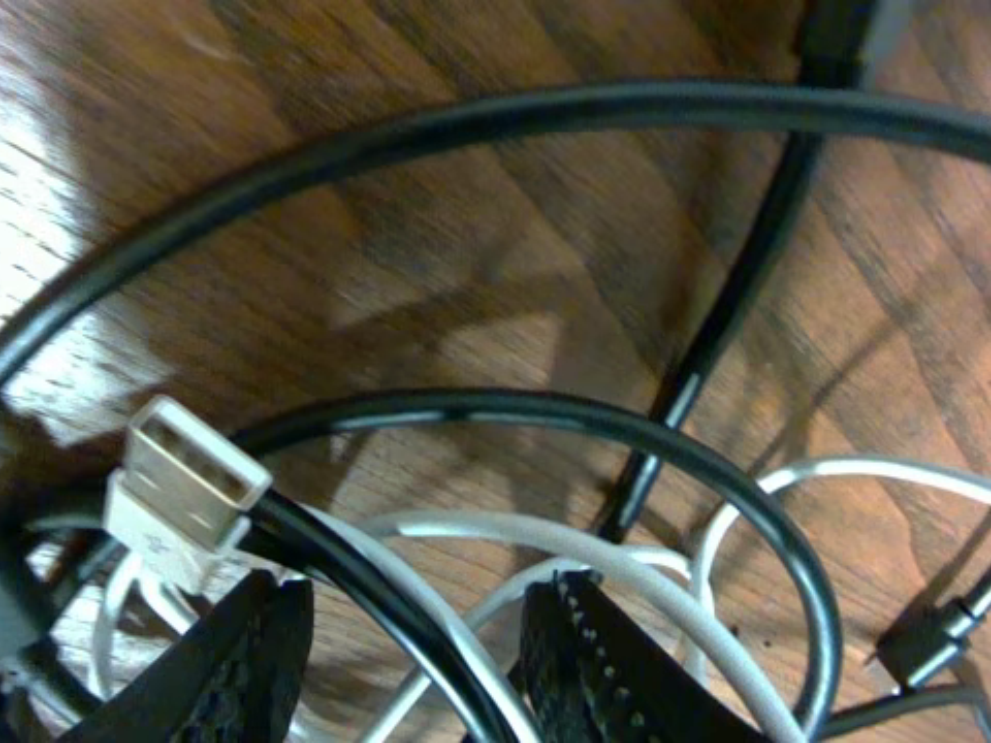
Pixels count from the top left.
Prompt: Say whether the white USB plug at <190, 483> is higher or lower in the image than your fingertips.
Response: higher

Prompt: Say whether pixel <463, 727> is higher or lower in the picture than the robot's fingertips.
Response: lower

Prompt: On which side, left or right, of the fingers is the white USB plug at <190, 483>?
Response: left

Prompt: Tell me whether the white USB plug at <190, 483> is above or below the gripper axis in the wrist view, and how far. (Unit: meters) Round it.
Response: up 0.03

